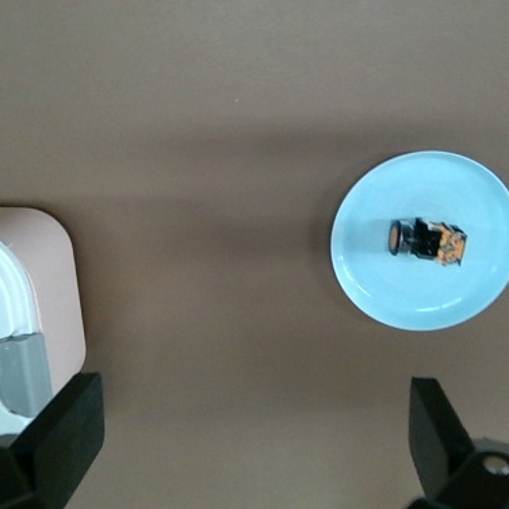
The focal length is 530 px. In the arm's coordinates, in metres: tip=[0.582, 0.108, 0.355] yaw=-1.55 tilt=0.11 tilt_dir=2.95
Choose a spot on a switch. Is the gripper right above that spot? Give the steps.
Switch: pixel (428, 240)
Spot straight below the gripper: (289, 178)
Gap right in the image ~ 0.130 m
Gap up in the image ~ -0.055 m
Image right, in the arm's axes = (cos(yaw), sin(yaw)) = (cos(-1.55), sin(-1.55)) = (0.021, -1.000)
Image up, in the arm's axes = (-sin(yaw), cos(yaw)) = (1.000, 0.021)
Move = gap right * image right + gap up * image up = 0.130 * (0.021, -1.000) + (-0.055) * (1.000, 0.021) = (-0.052, -0.131) m
New position = tip + move = (0.582, 0.108) + (-0.052, -0.131) = (0.530, -0.023) m
Length of the move = sqrt((-0.052)**2 + (-0.131)**2) = 0.141 m
Lined up (within 0.02 m)? 0.141 >= 0.02, so no
